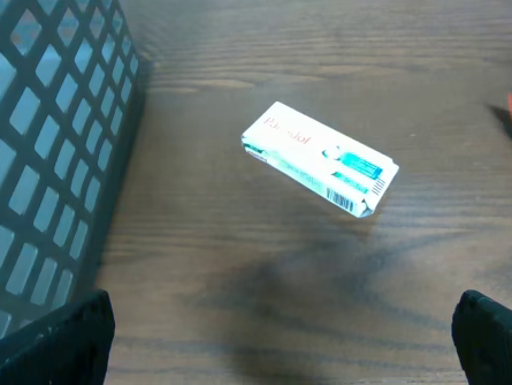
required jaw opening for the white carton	5.2 centimeters.
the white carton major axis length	12.7 centimeters.
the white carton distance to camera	30.0 centimeters.
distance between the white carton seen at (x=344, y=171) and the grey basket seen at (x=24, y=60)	22.1 centimeters.
